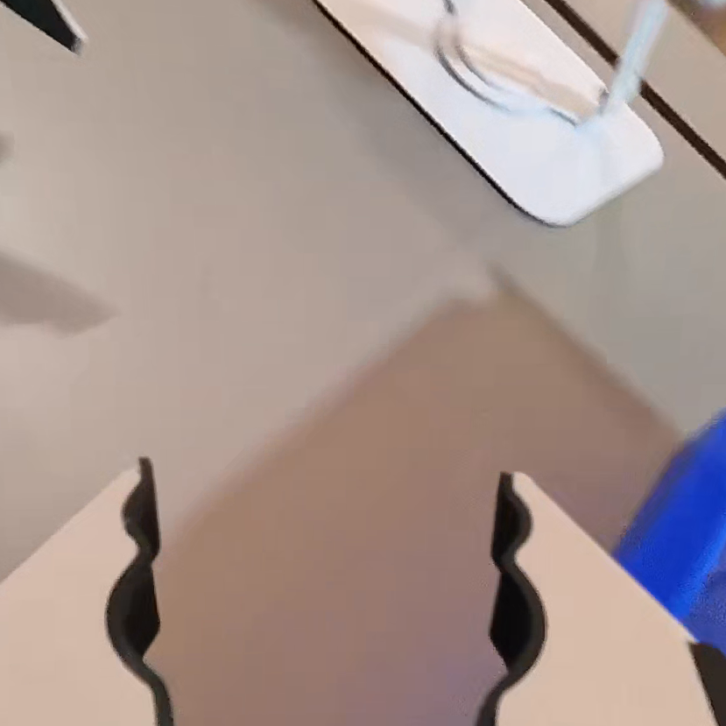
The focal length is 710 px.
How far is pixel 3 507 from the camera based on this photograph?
237 millimetres

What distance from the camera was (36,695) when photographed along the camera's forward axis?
2.82 inches

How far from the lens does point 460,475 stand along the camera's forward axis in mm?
319

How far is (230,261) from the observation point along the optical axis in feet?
1.13

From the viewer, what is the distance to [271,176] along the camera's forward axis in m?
0.39

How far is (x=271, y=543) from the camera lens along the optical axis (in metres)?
0.27
